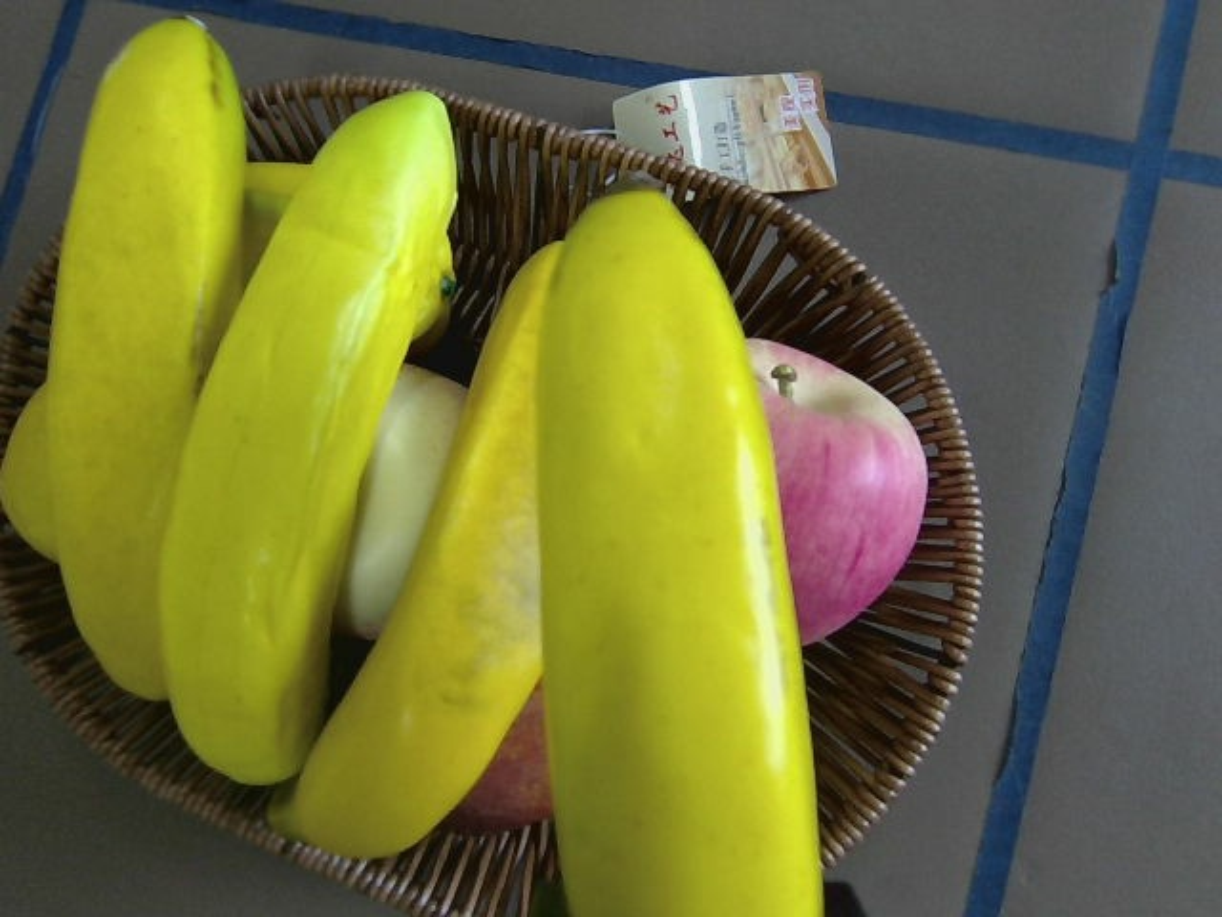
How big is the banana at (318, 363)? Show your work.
Physical size: about 16.9 cm
Opposite edges: (201, 758), (397, 97)
Size in pixels = sqrt((397 - 201)^2 + (758 - 97)^2) = 689 px
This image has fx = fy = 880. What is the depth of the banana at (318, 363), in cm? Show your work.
Depth = focal length * physical size / size in pixels = 880 * 16.9 / 689 = 21.6 cm
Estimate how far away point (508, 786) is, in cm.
20.7
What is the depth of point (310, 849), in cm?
23.4
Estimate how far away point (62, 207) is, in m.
0.340
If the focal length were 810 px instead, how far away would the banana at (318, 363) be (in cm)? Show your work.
Depth = focal length * physical size / size in pixels = 810 * 16.9 / 689 = 19.9 cm
